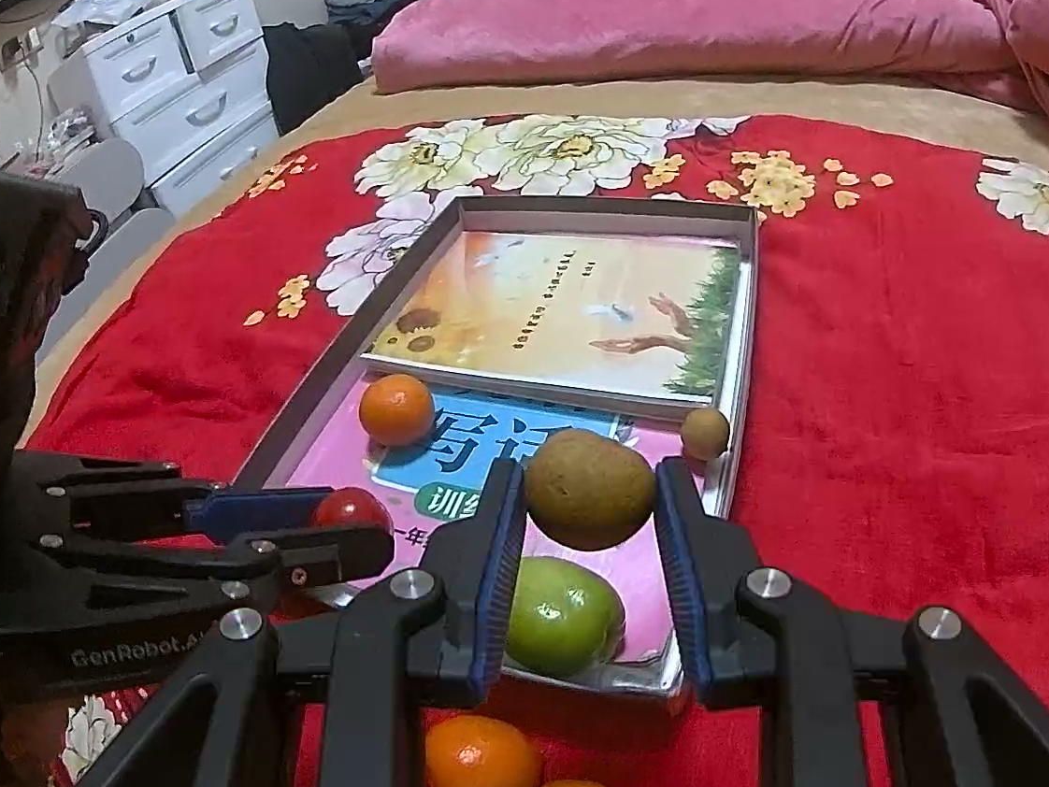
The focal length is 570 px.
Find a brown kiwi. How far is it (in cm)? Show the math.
Position in the image: (591, 486)
Edge pixels: (527, 462), (646, 521)
Apparent size = √((646 - 527)² + (521 - 462)²) = 133 px
True size ≈ 2.7 cm
Depth = focal length × true size / apparent size = 570 × 2.7 / 133 = 11.6 cm
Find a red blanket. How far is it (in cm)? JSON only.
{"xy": [926, 514], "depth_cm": 21.0}
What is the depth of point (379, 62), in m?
0.79
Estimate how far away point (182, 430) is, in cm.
32.2
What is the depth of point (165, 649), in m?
0.08
